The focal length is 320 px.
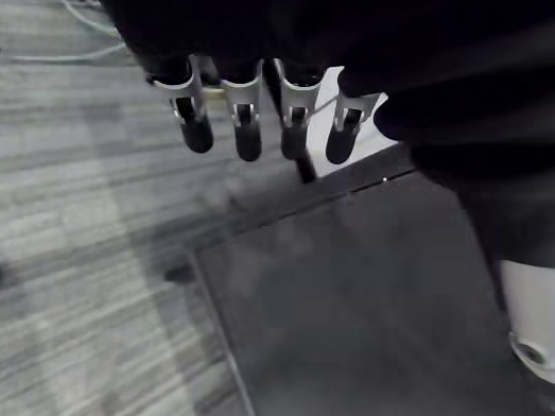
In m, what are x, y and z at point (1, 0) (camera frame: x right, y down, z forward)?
(-0.528, -0.397, 0.610)

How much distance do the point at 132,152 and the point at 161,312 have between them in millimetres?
337

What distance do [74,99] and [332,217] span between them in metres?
0.647

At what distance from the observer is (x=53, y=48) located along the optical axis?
25.38 inches

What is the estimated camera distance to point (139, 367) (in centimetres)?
57.4

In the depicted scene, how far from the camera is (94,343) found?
54.7cm

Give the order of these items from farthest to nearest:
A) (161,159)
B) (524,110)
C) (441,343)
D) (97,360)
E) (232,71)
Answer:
(161,159), (97,360), (441,343), (232,71), (524,110)

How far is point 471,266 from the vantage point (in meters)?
0.169

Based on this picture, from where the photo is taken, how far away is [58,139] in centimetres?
60.3

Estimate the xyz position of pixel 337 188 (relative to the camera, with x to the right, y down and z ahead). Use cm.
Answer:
(3.9, -1.3, 21.1)

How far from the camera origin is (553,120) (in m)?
0.051

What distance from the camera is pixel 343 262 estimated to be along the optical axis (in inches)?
9.08

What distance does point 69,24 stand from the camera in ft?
2.219

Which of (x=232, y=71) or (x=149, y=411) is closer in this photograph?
(x=232, y=71)

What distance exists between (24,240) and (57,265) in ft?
0.215

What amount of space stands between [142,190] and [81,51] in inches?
12.53

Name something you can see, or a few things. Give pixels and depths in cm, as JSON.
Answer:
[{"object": "grey striped floor", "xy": [49, 272], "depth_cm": 53.8}]

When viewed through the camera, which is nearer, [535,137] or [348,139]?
[535,137]
